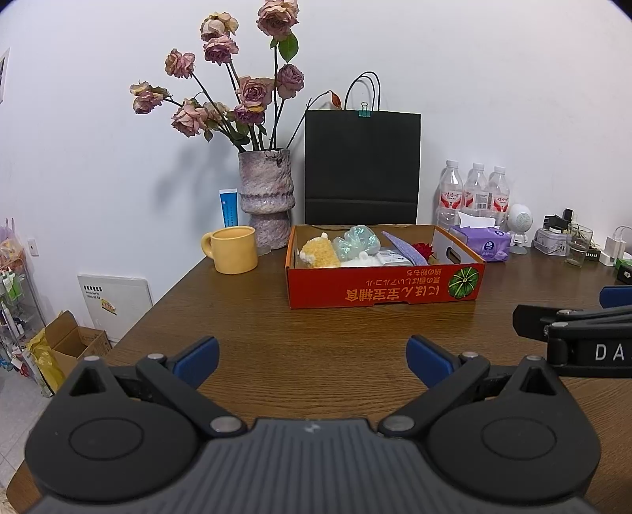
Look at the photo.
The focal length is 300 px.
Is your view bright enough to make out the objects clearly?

Yes, it's evenly lit and fairly sharp.

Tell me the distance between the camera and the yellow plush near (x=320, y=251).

46.1 centimetres, roughly.

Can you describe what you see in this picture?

A black gripper reaches over a brown wooden table holding a red box of assorted items, a yellow mug, a vase of dusty pink flowers, a black paper bag and several plastic bottles against a white wall.

